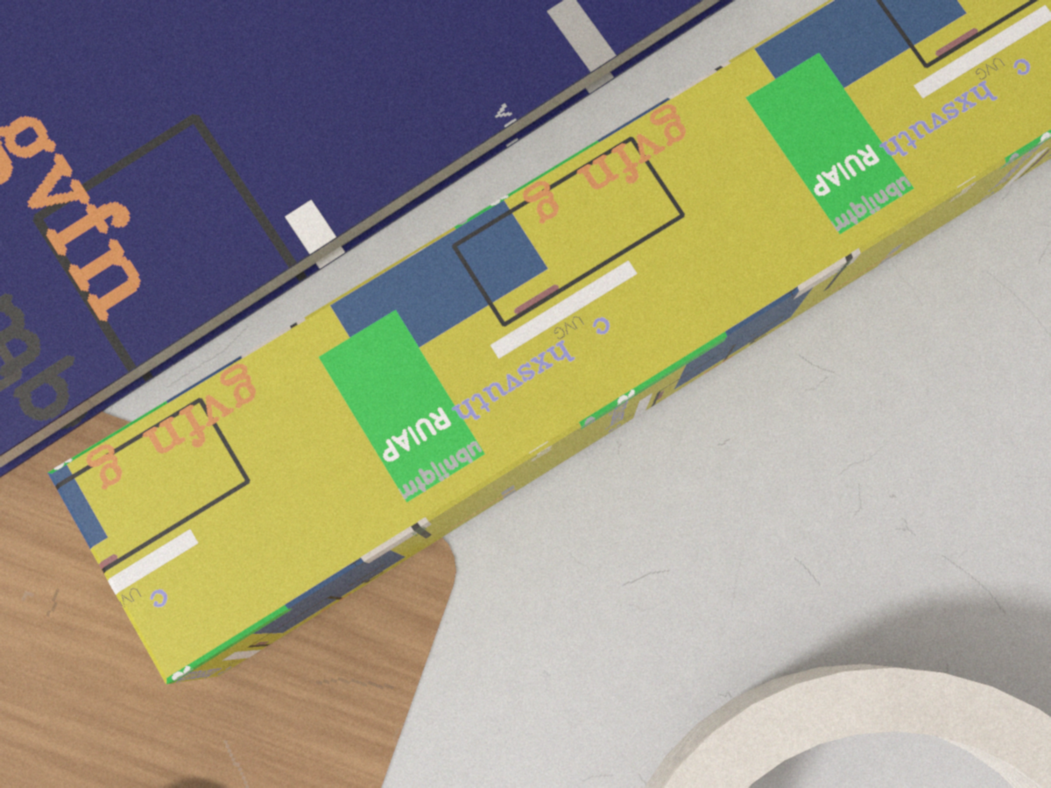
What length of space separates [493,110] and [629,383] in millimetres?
68

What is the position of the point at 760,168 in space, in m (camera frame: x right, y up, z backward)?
(0.041, 0.039, -0.236)

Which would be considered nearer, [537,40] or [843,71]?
[843,71]

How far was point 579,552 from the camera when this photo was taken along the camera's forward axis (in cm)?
26.3

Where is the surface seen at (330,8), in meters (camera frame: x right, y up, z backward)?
(-0.038, 0.076, -0.269)

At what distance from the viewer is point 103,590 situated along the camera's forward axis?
0.864ft

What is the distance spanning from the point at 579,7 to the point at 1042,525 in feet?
0.442

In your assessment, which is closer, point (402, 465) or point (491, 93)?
point (402, 465)

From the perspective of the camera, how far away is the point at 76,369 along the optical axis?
0.259 metres

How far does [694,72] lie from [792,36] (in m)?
0.041

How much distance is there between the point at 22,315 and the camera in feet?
0.855

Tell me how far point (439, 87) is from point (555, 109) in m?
0.025

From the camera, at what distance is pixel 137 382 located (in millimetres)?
269

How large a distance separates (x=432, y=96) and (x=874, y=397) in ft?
0.342

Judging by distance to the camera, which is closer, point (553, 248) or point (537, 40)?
point (553, 248)

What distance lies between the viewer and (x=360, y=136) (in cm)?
26.5

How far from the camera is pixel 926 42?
0.239m

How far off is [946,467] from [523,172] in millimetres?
101

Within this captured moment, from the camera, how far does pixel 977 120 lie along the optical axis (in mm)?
236

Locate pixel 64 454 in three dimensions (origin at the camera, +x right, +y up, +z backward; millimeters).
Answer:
(-91, -12, -268)

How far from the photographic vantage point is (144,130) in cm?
26.6
